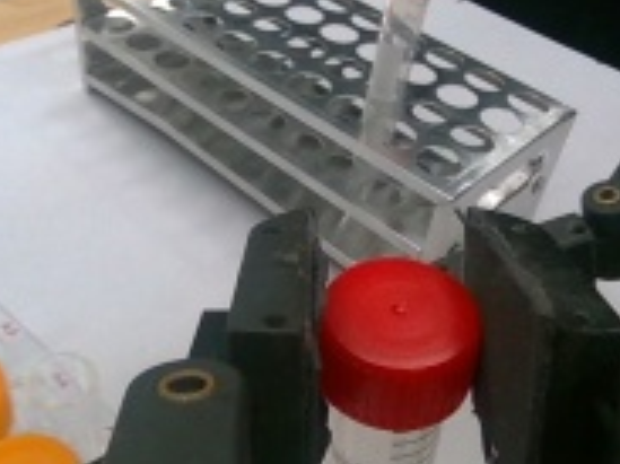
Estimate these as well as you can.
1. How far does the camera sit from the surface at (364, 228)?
~0.320 m
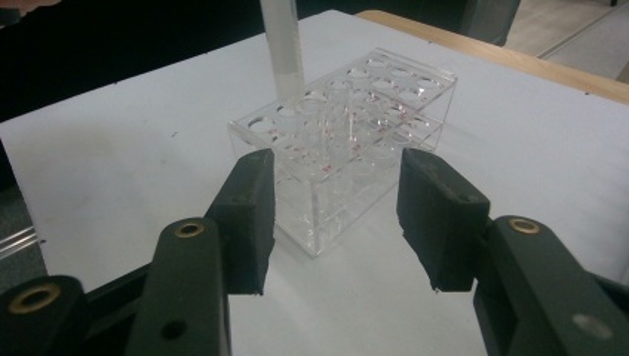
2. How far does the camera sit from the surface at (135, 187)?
~0.271 m
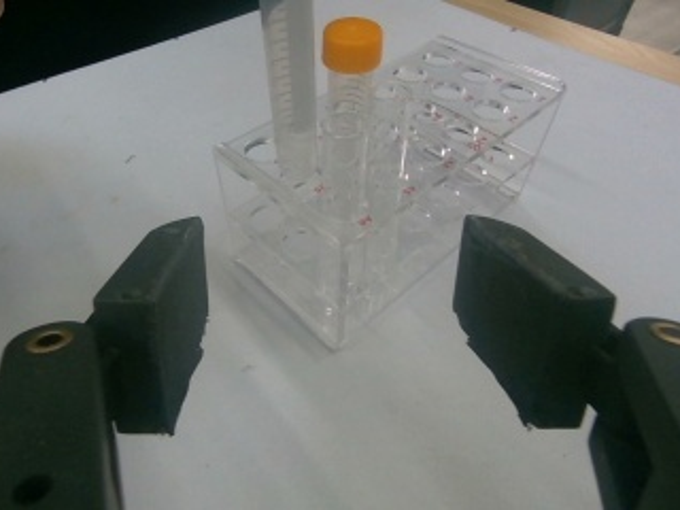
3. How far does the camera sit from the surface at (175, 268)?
~0.082 m
